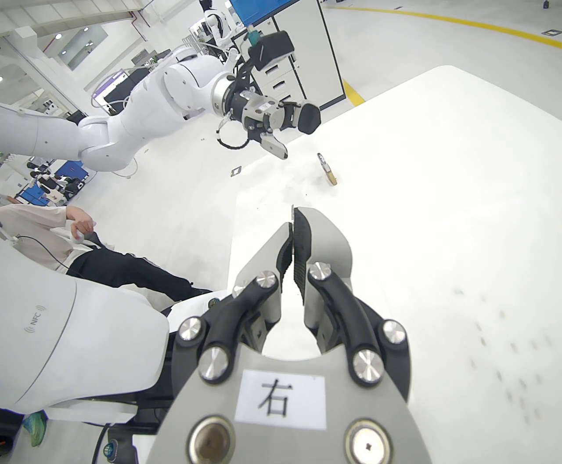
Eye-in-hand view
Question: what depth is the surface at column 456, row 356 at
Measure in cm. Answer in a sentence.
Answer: In camera coordinates, the surface at column 456, row 356 has a depth of 18.8 cm.

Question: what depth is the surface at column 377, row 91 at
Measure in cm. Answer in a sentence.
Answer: In camera coordinates, the surface at column 377, row 91 has a depth of 196.6 cm.

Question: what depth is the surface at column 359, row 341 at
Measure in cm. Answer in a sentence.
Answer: In camera coordinates, the surface at column 359, row 341 has a depth of 6.3 cm.

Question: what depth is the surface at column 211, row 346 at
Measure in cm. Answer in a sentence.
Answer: In camera coordinates, the surface at column 211, row 346 has a depth of 6.3 cm.

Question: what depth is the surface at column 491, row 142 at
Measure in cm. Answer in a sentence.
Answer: In camera coordinates, the surface at column 491, row 142 has a depth of 29.0 cm.

